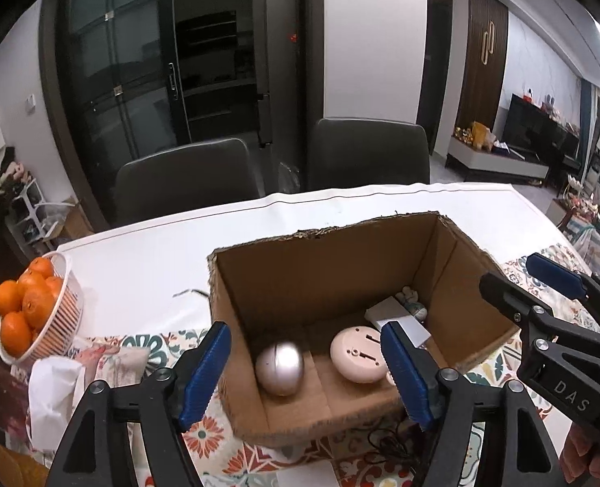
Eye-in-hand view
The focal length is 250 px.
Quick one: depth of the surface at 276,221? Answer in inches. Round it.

Around 18 in.

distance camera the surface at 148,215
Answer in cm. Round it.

54 cm or so.

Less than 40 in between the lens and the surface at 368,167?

Yes.

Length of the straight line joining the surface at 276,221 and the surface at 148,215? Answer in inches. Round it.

roughly 13 in

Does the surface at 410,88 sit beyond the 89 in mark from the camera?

No.

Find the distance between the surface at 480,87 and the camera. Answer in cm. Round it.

It's about 175 cm away.

